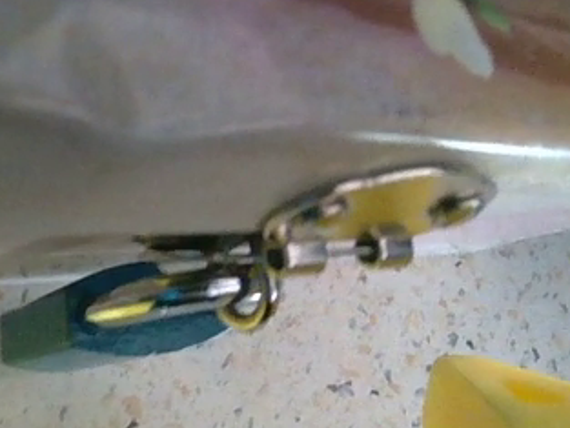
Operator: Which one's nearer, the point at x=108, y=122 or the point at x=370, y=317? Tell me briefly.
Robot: The point at x=108, y=122 is closest.
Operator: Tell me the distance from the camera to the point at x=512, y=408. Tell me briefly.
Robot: 3.2 in.
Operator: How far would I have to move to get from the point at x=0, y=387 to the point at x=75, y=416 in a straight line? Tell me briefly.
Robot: Close to 0.5 in.
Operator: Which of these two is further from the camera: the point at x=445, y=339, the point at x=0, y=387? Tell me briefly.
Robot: Probably the point at x=445, y=339.
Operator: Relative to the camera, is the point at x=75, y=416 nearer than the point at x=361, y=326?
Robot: Yes.
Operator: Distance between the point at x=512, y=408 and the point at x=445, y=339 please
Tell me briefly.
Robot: Close to 3.7 in.
